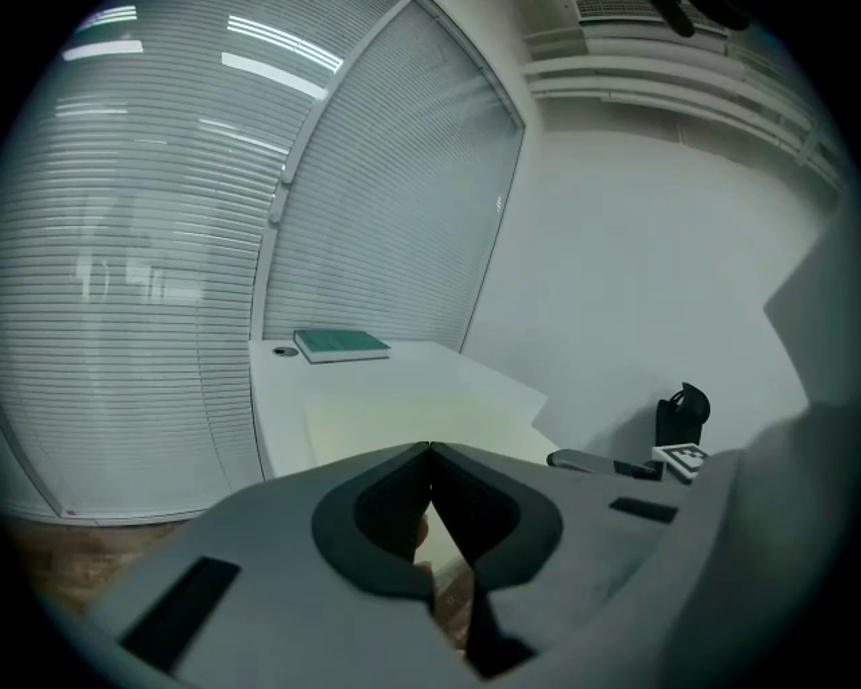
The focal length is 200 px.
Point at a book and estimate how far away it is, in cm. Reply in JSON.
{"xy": [320, 345], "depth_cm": 50.7}
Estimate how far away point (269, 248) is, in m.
0.42
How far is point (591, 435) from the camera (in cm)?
90.7
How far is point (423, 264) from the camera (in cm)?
84.0
